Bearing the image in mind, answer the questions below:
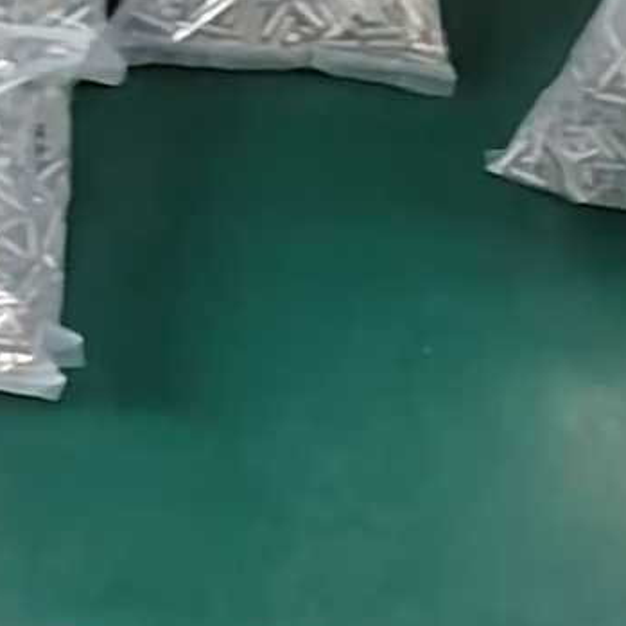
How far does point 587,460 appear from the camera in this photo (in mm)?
506

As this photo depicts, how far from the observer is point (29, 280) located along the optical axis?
0.474 metres

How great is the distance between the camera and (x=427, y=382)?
523mm

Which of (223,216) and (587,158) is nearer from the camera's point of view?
(587,158)

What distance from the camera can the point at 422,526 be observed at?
500 mm

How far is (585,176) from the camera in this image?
516 mm

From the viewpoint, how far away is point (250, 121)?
576mm

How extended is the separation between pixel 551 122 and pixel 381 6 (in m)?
0.106

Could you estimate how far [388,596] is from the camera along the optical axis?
49.0cm

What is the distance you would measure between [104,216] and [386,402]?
6.87 inches

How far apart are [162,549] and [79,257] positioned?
153mm

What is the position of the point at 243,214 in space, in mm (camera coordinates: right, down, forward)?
(-37, -52, 562)

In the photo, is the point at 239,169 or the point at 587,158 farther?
the point at 239,169

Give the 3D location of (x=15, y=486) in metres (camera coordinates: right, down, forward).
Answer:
(-0.143, 0.084, 0.507)

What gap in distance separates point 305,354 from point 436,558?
0.121m

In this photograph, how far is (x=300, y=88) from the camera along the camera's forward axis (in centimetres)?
58.3

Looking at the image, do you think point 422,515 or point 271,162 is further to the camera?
point 271,162

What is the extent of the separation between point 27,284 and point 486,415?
8.84 inches

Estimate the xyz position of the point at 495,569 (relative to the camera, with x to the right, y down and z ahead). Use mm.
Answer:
(86, 121, 491)

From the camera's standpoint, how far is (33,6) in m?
0.511

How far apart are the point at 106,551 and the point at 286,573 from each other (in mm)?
86
